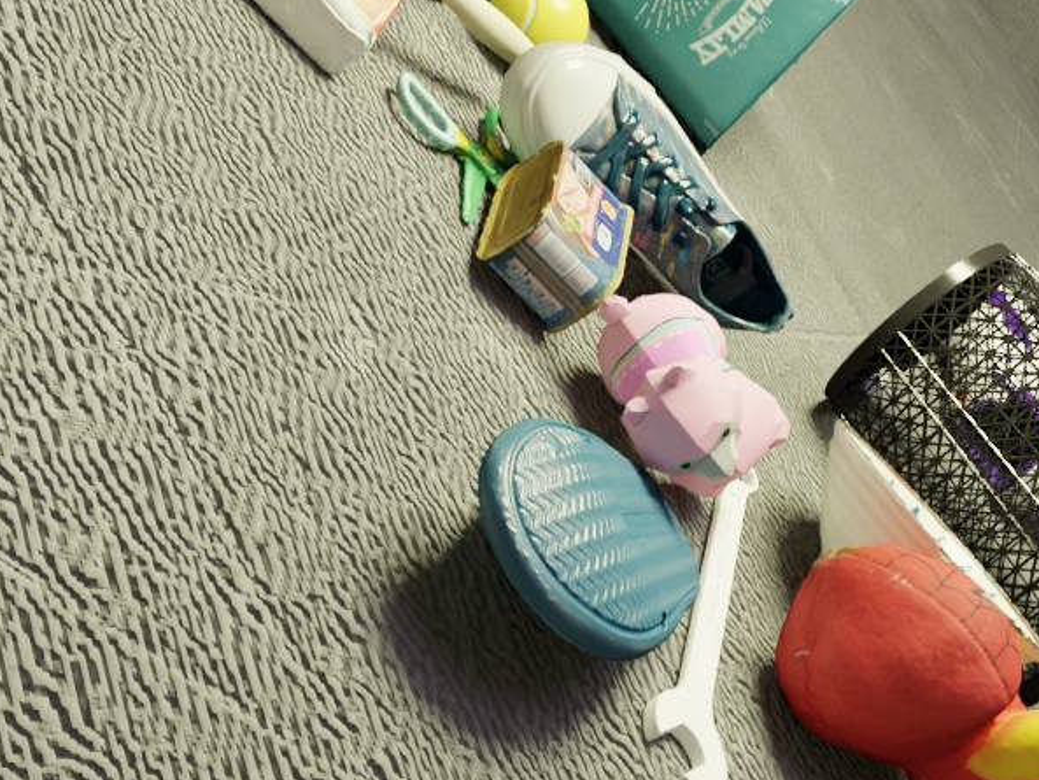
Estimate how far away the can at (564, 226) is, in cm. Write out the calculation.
Opposite edges: (501, 177), (612, 293)
Actual size parallel to the image plane ≈ 8.6 cm
Apparent size = sqrt((612 - 501)^2 + (293 - 177)^2) = 161 px
Focal length ≈ 1610 px
Distance = focal length * actual size / apparent size = 1610 * 8.6 / 161 = 86.0 cm
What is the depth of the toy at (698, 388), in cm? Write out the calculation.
Opposite edges: (608, 297), (746, 475)
Actual size parallel to the image plane ≈ 11.3 cm
Apparent size = sqrt((746 - 608)^2 + (475 - 297)^2) = 225 px
Distance = focal length * actual size / apparent size = 1610 * 11.3 / 225 = 80.9 cm
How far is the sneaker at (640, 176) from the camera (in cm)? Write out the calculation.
Opposite edges: (508, 67), (793, 312)
Actual size parallel to the image plane ≈ 22.0 cm
Apparent size = sqrt((793 - 508)^2 + (312 - 67)^2) = 376 px
Distance = focal length * actual size / apparent size = 1610 * 22.0 / 376 = 94.2 cm
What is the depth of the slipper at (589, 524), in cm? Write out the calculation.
Opposite edges: (493, 442), (677, 628)
Actual size parallel to the image plane ≈ 11.3 cm
Apparent size = sqrt((677 - 493)^2 + (628 - 442)^2) = 262 px
Distance = focal length * actual size / apparent size = 1610 * 11.3 / 262 = 69.4 cm
